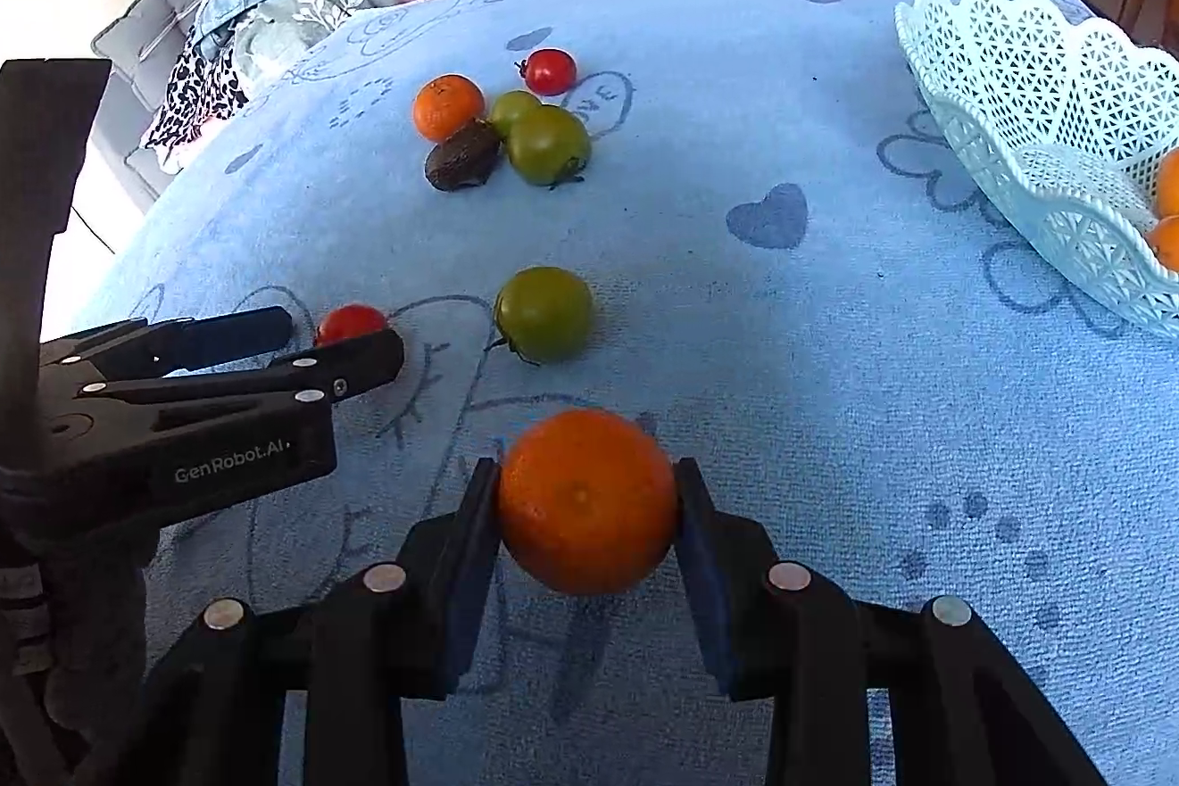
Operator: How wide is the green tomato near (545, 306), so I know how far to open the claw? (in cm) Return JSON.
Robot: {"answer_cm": 3.0}
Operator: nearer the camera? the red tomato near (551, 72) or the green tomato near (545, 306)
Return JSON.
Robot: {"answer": "green tomato"}
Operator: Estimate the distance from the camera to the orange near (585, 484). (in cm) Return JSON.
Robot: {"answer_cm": 10.1}
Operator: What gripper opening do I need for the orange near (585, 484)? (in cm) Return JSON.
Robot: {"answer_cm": 3.5}
